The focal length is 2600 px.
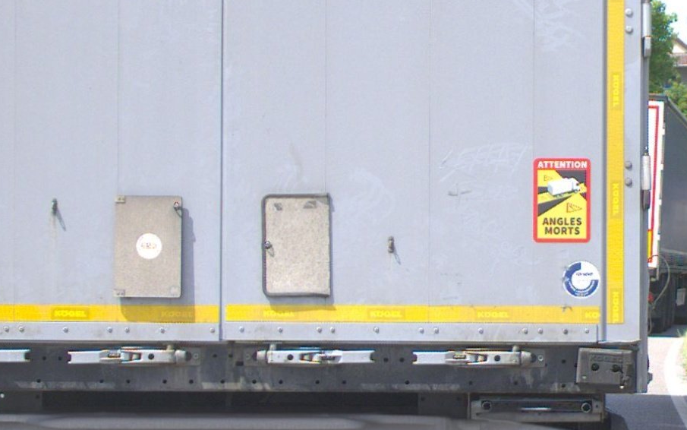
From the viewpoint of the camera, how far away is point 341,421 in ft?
43.5

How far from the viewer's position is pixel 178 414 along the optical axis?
1031 cm

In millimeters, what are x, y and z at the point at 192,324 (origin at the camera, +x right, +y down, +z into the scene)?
(-450, 325, 7768)

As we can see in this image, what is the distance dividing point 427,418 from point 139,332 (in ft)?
11.7

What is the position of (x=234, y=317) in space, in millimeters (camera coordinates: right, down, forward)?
(-329, 308, 7878)

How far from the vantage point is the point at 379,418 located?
13320mm

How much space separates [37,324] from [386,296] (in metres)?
1.05

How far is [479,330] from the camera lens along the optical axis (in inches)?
302

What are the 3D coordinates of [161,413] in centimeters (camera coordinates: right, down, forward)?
(-71, 76, 1009)

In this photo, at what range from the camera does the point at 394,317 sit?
771 cm

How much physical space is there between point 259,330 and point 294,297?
0.32 meters

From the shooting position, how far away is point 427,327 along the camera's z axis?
25.3 ft

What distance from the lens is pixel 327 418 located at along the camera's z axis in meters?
13.3

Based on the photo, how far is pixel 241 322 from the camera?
305 inches

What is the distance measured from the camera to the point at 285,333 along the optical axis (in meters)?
7.77

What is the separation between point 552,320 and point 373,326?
0.53 m

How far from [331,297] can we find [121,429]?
1713 millimetres

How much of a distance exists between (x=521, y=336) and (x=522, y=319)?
0.05 metres
